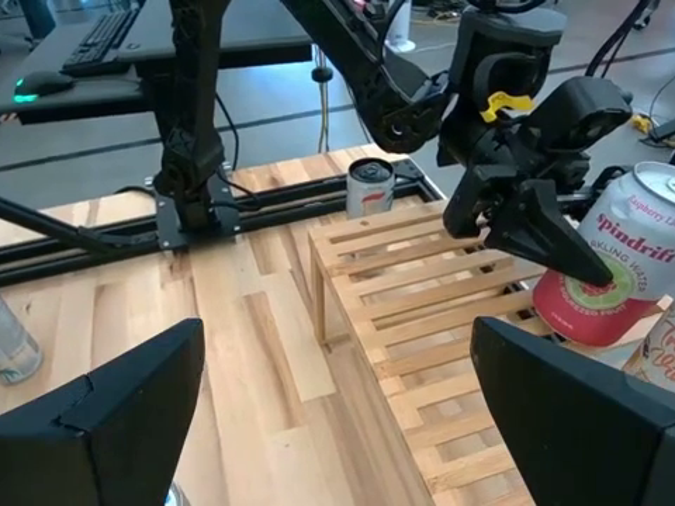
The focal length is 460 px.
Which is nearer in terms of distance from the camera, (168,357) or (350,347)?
(168,357)

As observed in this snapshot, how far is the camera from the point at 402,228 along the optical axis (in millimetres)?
449

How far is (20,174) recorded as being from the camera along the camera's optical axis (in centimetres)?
235.4

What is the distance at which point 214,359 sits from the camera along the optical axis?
0.531 metres

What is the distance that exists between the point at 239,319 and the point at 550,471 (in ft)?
1.720

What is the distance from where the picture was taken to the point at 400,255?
42.1 centimetres

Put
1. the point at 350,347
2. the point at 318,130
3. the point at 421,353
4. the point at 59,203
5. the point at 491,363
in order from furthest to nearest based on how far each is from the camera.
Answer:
1. the point at 318,130
2. the point at 59,203
3. the point at 350,347
4. the point at 421,353
5. the point at 491,363

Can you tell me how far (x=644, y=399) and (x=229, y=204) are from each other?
660mm

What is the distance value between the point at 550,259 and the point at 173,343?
0.292 meters

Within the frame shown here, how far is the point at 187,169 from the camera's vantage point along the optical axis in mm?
591

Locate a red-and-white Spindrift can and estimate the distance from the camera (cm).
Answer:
(615, 260), 29.2 cm

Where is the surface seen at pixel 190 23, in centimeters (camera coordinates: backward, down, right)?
(-45.8, -23.9, -15.3)

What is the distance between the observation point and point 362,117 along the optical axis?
0.433 metres

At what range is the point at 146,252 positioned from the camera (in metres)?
0.666

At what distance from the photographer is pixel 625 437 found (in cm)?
6.6

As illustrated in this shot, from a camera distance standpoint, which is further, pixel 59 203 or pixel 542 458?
pixel 59 203

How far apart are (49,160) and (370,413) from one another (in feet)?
8.854

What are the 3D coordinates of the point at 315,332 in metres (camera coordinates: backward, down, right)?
(-0.548, 0.096, -0.027)
